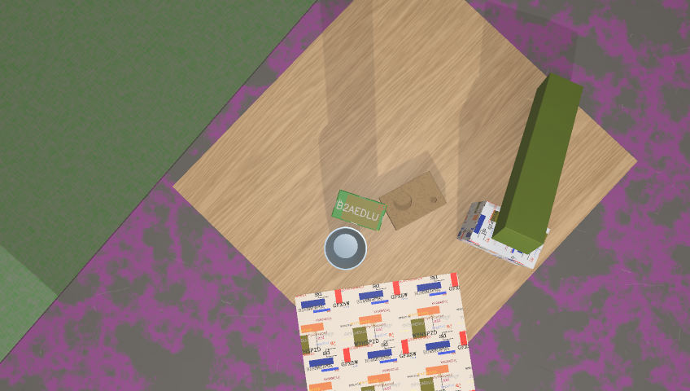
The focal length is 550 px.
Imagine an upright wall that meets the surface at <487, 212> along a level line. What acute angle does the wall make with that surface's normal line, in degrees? Approximately 1°.
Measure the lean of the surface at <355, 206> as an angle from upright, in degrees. Approximately 90°.
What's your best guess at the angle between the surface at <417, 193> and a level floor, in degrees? Approximately 0°.
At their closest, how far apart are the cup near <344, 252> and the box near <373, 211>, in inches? Approximately 0.2 inches.
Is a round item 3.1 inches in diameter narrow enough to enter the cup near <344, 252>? No.
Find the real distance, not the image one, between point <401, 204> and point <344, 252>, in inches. Approximately 3.7 inches.
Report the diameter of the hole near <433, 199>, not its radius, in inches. Approximately 0.3 inches.
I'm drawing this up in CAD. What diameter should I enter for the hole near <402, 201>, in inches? Approximately 0.9 inches.
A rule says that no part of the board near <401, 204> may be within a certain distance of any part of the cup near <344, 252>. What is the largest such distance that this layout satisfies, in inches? Approximately 1.8 inches.
